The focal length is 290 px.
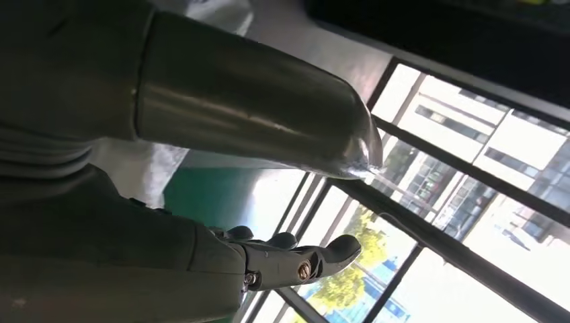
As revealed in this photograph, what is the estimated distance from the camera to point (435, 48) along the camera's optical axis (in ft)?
0.805

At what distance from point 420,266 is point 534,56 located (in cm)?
159.3

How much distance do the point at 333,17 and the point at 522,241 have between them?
4.997 feet

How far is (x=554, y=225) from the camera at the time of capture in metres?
1.247

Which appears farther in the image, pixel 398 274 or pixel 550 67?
pixel 398 274

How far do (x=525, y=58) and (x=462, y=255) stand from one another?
4.881 ft

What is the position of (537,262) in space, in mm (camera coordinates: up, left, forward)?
(-427, -1119, 1272)

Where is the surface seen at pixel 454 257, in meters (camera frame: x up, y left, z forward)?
(-0.458, -0.844, 1.436)

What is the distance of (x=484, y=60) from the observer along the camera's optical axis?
224mm

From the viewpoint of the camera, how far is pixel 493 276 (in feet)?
4.392

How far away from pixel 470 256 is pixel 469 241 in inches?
2.92

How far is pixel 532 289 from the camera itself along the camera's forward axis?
1.269 m

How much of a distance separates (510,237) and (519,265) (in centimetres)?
12.7

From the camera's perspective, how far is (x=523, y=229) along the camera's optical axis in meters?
1.307

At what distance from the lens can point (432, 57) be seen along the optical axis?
24.6 cm

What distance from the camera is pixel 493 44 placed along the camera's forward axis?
0.221m

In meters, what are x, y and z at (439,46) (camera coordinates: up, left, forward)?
(0.101, -0.131, 0.244)

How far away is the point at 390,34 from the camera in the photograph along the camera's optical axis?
10.49 inches

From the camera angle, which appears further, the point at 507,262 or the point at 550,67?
the point at 507,262

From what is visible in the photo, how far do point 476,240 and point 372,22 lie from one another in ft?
4.961
